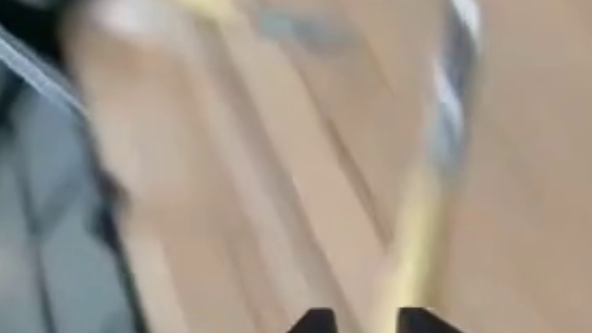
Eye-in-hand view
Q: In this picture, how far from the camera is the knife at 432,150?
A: Depth: 0.373 m.
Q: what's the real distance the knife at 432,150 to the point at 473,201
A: The distance is about 0.039 m.
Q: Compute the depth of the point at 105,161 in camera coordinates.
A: 0.641 m from the camera.
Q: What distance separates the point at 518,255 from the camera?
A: Roughly 0.325 m from the viewpoint.
